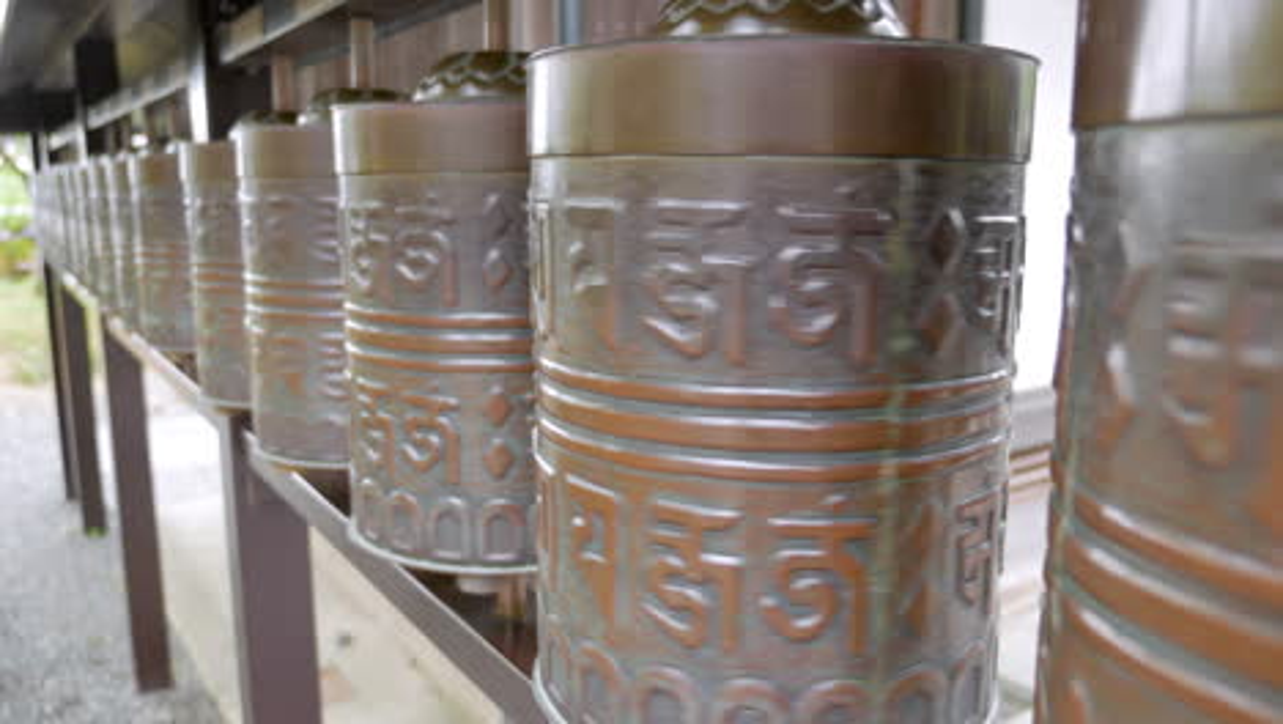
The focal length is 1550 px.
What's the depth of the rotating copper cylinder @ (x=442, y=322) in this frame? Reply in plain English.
The distance between the lens and the rotating copper cylinder @ (x=442, y=322) is 1.142 m.

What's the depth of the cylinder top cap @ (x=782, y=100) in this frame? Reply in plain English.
The distance between the lens and the cylinder top cap @ (x=782, y=100) is 0.809 m.

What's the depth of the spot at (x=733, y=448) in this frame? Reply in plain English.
The distance between the lens and the spot at (x=733, y=448) is 0.855 m.

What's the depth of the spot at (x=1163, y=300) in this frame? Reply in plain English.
The distance between the lens and the spot at (x=1163, y=300) is 0.670 m.

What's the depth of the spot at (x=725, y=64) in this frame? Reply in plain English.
The distance between the lens and the spot at (x=725, y=64) is 0.811 m.

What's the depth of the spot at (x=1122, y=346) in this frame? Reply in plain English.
The distance between the lens and the spot at (x=1122, y=346) is 0.686 m.

